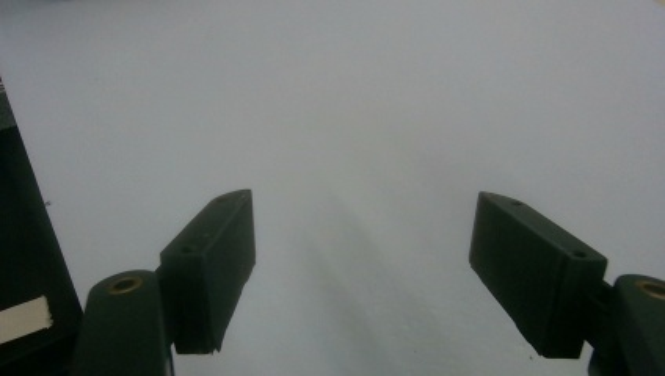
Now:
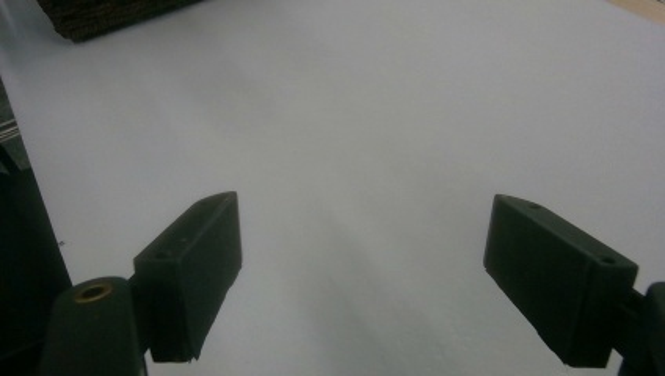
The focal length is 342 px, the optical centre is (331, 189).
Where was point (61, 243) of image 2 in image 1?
[48, 203]
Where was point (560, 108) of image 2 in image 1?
[558, 102]
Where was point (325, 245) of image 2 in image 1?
[309, 224]
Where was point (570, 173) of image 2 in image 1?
[559, 169]
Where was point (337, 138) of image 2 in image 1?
[331, 117]
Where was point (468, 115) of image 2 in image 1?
[464, 102]
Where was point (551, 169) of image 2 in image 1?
[541, 165]
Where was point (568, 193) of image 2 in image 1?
[554, 189]
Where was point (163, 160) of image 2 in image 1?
[153, 128]
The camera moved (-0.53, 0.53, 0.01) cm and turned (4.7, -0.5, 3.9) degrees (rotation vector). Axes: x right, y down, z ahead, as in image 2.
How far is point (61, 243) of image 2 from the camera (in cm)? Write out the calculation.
Same point in image 1: (48, 203)
Lens distortion: small
Corrected for the turn = (48, 203) rotated by (-4.7, 0.5, -3.9) degrees = (53, 250)
Shift in x = 53 - 61 = -8 px, too small to triangulate
Depth ≈ 19.1 cm
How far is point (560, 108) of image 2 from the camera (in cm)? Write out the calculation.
Same point in image 1: (558, 102)
Lens distortion: small
Corrected for the turn = (558, 102) rotated by (-4.7, 0.5, -3.9) degrees = (553, 116)
Shift in y = 116 - 108 = 8 px, too small to triangulate
Depth ≈ 25.0 cm
